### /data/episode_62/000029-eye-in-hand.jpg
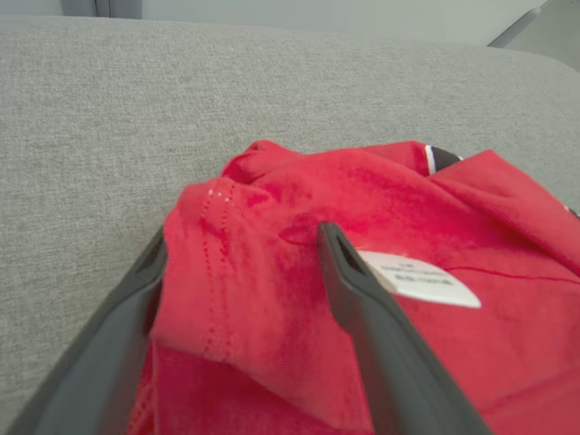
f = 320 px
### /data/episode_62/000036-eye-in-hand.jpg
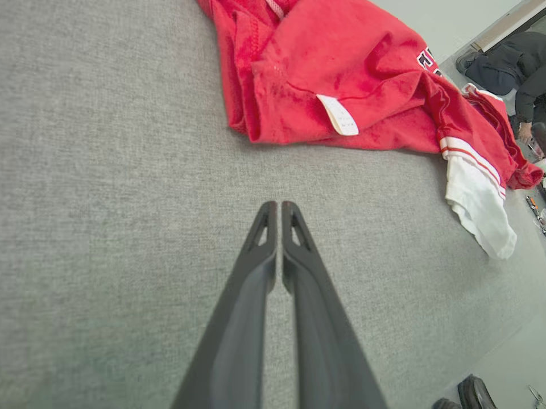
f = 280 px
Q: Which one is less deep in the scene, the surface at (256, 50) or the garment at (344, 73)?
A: the surface at (256, 50)
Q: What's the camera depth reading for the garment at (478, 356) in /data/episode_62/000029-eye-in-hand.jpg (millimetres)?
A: 116 mm
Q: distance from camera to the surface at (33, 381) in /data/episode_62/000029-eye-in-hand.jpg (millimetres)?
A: 89 mm
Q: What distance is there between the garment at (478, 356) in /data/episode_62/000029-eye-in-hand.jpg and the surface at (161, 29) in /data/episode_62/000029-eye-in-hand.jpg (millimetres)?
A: 219 mm
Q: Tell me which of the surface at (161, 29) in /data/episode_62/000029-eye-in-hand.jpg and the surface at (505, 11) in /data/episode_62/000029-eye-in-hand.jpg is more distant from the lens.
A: the surface at (505, 11) in /data/episode_62/000029-eye-in-hand.jpg
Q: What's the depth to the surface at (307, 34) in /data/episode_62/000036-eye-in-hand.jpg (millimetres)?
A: 171 mm
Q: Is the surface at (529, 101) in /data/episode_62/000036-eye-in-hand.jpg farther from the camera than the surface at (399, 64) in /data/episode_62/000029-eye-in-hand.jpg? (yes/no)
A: yes
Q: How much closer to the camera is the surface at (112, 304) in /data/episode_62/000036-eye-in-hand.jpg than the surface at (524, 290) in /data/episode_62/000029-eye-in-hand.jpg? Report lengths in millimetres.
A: 25 mm
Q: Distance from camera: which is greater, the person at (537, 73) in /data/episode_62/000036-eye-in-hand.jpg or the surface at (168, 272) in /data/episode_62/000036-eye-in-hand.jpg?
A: the person at (537, 73) in /data/episode_62/000036-eye-in-hand.jpg
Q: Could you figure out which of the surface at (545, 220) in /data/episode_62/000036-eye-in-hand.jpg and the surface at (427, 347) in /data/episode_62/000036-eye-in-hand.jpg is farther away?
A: the surface at (545, 220) in /data/episode_62/000036-eye-in-hand.jpg
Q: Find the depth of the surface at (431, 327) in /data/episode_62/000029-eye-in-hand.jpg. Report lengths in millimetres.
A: 114 mm
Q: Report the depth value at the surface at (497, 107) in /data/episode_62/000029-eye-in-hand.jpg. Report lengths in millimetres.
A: 288 mm
